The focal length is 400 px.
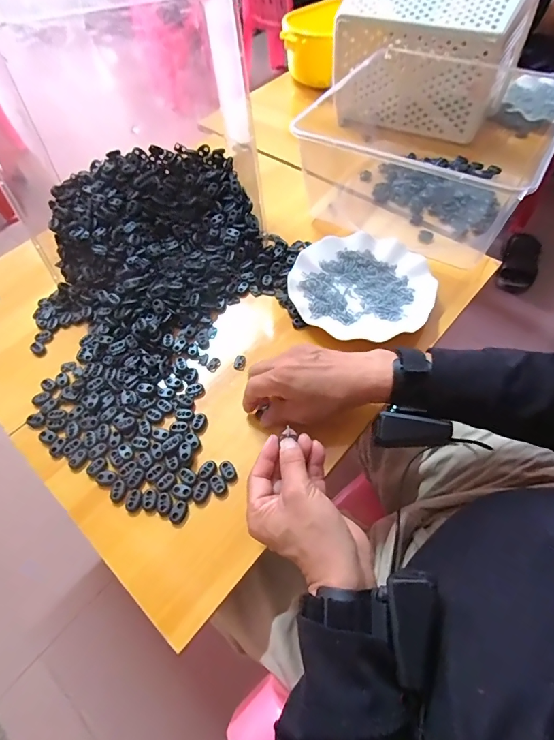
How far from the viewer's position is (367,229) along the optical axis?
2.013 feet

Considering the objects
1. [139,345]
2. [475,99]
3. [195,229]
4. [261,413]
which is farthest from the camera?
[475,99]

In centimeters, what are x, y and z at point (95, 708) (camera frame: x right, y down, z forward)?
(-32.0, 59.8, 70.1)

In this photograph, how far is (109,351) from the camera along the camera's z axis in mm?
493

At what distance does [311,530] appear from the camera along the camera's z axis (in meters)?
0.300

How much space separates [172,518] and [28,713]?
64.4 centimetres

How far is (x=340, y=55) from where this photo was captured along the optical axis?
700 mm

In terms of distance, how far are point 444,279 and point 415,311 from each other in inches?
3.60

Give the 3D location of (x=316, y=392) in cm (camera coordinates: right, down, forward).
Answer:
(3.7, 2.2, 37.8)

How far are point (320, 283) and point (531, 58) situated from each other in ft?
3.484

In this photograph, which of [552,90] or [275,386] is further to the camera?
[552,90]

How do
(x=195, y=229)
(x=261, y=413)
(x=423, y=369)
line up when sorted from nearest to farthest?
(x=423, y=369)
(x=261, y=413)
(x=195, y=229)

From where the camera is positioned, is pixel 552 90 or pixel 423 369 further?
pixel 552 90

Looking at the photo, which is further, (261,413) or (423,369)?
(261,413)

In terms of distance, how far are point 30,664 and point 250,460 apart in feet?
2.219

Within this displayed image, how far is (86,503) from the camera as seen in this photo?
39.8 cm

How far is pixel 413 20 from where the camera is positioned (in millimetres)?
614

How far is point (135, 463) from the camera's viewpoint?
16.33 inches

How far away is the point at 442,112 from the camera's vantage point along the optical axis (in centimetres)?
70.3

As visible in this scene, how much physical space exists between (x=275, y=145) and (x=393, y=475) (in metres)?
0.644

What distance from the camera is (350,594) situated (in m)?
0.283

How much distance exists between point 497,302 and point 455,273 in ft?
2.482

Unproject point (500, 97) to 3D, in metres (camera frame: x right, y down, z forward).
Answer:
(0.409, -0.499, 0.725)
